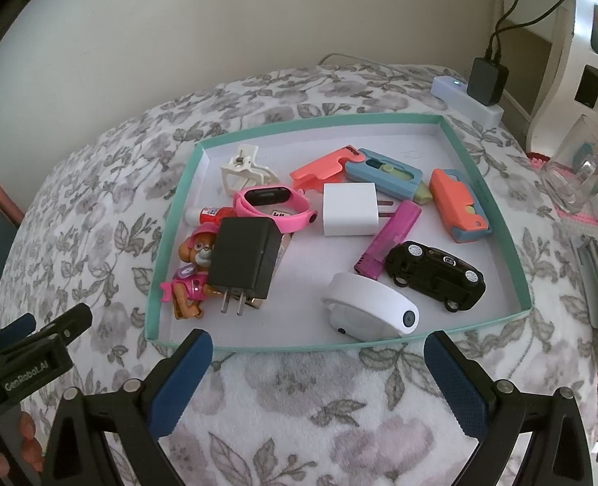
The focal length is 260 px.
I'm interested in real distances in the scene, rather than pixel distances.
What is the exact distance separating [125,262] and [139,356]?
11.6cm

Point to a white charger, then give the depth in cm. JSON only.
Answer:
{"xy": [349, 209], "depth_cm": 19.0}

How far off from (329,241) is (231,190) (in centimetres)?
11.5

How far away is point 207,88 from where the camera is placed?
0.46m

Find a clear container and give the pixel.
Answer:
[577, 170]

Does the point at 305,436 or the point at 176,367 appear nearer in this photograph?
the point at 176,367

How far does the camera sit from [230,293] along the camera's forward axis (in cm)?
17.2

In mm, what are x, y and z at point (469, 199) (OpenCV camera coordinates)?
(145, -39, 183)

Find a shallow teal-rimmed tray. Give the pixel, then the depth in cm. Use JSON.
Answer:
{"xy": [174, 217], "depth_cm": 23.1}

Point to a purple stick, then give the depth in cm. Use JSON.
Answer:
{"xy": [387, 237], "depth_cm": 19.2}

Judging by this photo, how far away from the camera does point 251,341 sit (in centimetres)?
18.0

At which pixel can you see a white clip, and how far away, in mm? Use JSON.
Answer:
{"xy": [244, 169], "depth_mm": 214}

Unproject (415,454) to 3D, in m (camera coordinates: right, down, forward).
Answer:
(0.076, 0.142, 0.115)

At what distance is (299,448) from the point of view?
0.439ft

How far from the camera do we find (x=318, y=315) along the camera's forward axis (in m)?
0.18

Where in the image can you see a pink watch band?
(270, 206)

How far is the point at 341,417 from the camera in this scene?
0.14m

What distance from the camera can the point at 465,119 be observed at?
0.908 feet

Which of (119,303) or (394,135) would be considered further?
(394,135)

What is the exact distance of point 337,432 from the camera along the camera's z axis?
136mm

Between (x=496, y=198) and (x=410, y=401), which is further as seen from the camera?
(x=496, y=198)

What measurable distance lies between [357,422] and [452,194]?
194 millimetres

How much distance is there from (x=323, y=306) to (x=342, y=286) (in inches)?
1.76
